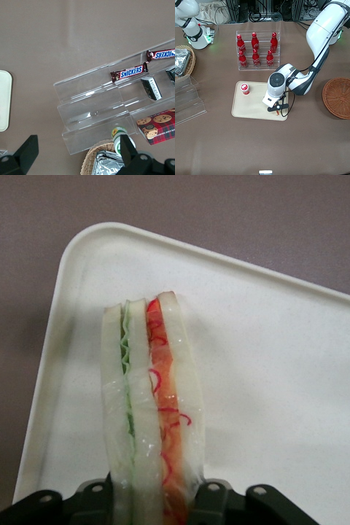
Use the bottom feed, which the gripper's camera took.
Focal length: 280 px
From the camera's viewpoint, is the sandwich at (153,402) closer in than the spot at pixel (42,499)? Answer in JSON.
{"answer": false}
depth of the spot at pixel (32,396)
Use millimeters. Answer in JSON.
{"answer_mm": 209}
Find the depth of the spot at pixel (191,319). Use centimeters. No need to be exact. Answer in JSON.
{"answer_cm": 19}
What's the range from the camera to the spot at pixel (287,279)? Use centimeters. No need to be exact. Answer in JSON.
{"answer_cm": 18}
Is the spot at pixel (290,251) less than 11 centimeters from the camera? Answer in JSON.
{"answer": false}
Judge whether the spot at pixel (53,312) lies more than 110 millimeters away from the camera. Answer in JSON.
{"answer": true}
